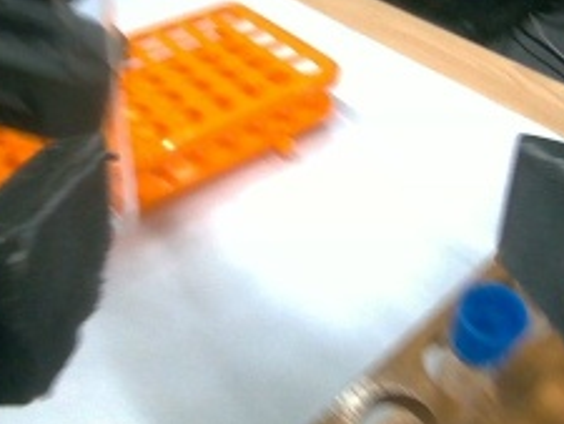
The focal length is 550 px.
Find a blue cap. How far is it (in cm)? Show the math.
Position in the image: (490, 319)
Opposite edges: (468, 363), (507, 286)
Span in the image = √((507 - 468)² + (363 - 286)²) = 86 px
Actual span ≈ 2.1 cm
Distance from the camera = focal length × actual span / span in the image = 550 × 2.1 / 86 = 13.4 cm
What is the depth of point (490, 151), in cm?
36.3
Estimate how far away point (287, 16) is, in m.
0.51
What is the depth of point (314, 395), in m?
0.24
